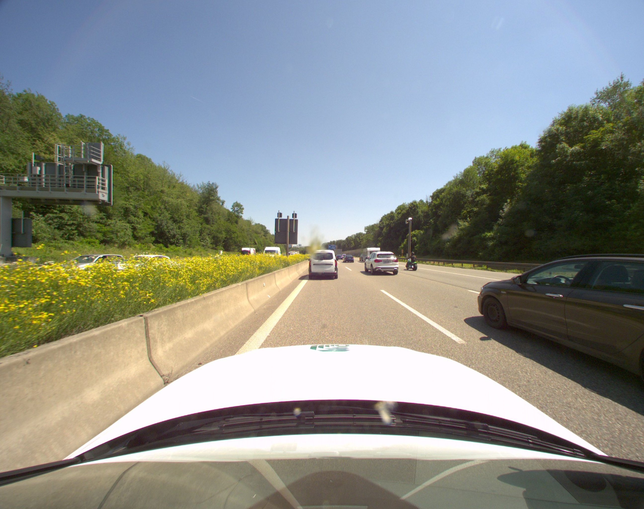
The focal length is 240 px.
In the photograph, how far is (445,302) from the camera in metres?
7.31

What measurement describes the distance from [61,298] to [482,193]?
4896 centimetres

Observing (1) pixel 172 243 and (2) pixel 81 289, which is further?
(1) pixel 172 243

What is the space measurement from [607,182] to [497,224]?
13.9 m

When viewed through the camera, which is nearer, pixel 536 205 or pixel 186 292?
pixel 186 292

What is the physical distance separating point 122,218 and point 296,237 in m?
40.6

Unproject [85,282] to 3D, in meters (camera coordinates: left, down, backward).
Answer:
(2.36, 0.28, -2.36)

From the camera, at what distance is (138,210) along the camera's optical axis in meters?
45.5

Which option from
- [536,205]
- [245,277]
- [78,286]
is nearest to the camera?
[78,286]

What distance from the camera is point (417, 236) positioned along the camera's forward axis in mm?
64442

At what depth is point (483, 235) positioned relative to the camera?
107 feet

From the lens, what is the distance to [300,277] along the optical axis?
1612 cm

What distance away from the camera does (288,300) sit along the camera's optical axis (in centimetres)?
806

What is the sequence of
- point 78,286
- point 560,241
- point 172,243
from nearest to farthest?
point 78,286, point 560,241, point 172,243

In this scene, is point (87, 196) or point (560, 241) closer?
point (87, 196)

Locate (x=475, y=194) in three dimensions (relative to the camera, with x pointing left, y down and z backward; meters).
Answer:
(-26.54, -10.20, -42.87)

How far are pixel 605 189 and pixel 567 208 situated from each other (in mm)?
2700

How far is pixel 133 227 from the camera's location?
44.5 metres

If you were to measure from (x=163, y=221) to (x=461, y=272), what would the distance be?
5112 centimetres

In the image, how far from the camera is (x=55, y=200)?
2037 centimetres

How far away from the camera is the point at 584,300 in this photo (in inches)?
121

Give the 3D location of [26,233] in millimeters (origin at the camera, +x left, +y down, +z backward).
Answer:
(25141, -1600, -20220)

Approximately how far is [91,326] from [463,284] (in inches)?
494
